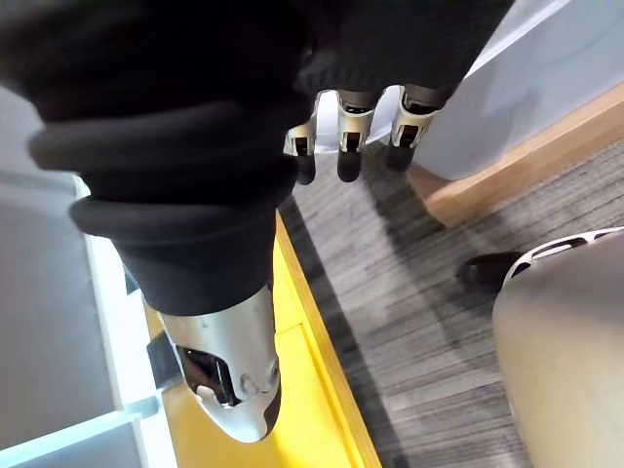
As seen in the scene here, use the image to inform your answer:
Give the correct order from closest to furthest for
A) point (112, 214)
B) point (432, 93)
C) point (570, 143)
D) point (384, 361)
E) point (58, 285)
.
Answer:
point (112, 214), point (432, 93), point (570, 143), point (384, 361), point (58, 285)

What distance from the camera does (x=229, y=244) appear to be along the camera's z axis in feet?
0.175

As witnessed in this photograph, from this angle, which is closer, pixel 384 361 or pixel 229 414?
pixel 229 414

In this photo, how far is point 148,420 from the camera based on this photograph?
953mm

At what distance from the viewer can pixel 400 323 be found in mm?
617

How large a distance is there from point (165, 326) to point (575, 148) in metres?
0.601

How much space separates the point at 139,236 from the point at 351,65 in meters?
0.060

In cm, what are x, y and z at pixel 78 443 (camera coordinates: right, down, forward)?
(-59.2, 52.6, 77.3)

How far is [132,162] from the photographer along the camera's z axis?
44mm

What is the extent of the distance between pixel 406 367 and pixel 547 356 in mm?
571

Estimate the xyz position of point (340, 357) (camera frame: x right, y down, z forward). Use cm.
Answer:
(8.4, 26.1, 68.1)

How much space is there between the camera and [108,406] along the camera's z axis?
0.885 m

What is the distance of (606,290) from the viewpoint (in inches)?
3.28

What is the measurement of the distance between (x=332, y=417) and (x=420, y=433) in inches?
9.63

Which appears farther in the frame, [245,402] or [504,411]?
[504,411]

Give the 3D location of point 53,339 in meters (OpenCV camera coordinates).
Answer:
(-0.720, 0.277, 0.852)

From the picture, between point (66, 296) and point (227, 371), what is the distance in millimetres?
1149

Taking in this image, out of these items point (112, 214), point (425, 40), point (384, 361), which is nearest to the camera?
point (112, 214)

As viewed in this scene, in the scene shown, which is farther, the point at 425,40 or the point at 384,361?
the point at 384,361

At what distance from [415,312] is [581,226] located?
30.3cm

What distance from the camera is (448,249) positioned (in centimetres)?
57.8

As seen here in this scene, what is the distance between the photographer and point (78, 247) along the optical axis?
3.437 ft

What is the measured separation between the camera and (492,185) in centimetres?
44.8
